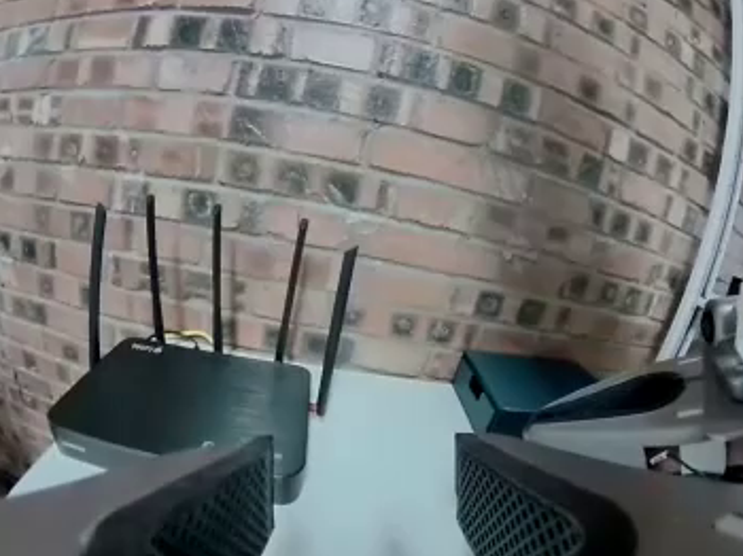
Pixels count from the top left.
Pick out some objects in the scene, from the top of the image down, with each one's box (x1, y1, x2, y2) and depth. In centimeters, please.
- black wifi router: [49, 195, 357, 503]; 28.0 cm
- dark teal box: [452, 350, 597, 437]; 39.3 cm

